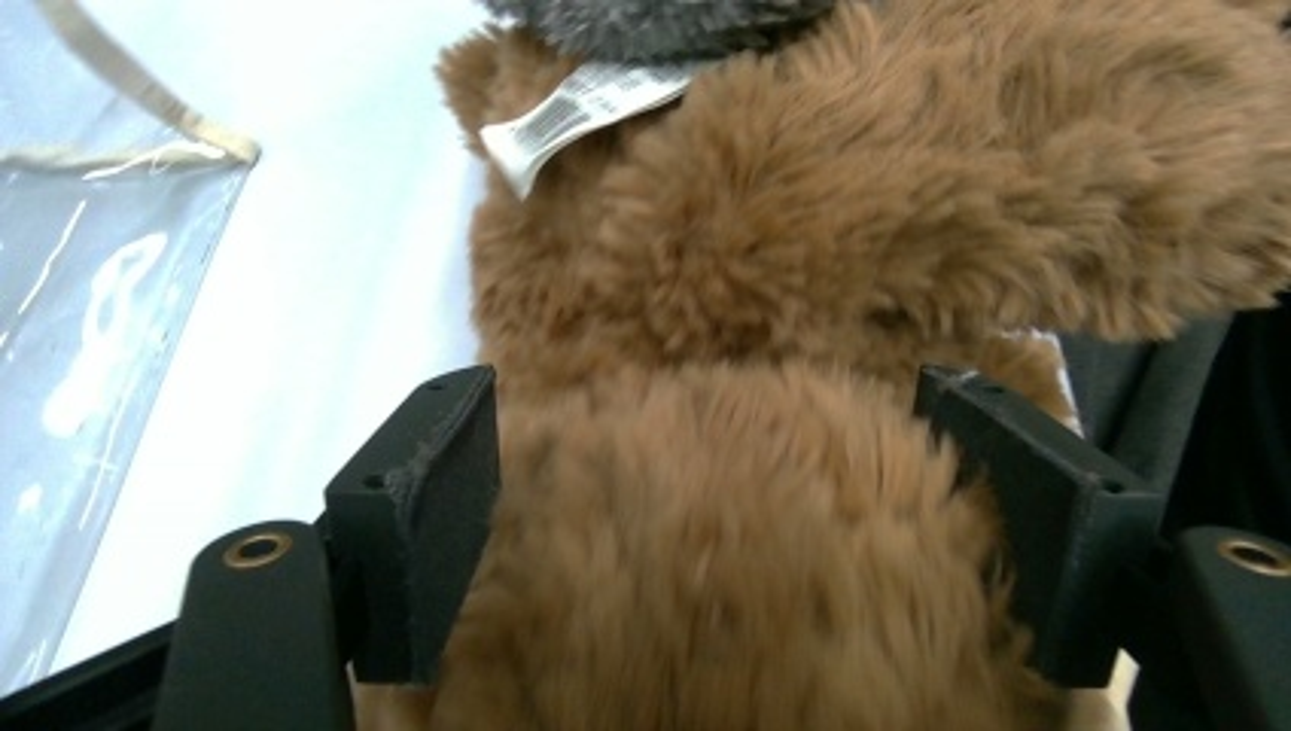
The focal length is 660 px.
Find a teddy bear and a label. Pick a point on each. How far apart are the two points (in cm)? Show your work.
Teddy bear: pixel (951, 175), depth ≈ 12.4 cm
Label: pixel (607, 92), depth ≈ 14.8 cm
Gap across the image ≈ 7.1 cm
Depth gap = 14.8 - 12.4 = 2.4 cm
Distance = sqrt(gap across the image^2 + depth gap^2) = sqrt(7.1^2 + 2.4^2) = 7.5 cm
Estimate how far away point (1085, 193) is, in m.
0.114
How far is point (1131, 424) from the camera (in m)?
0.301
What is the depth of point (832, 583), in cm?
8.6
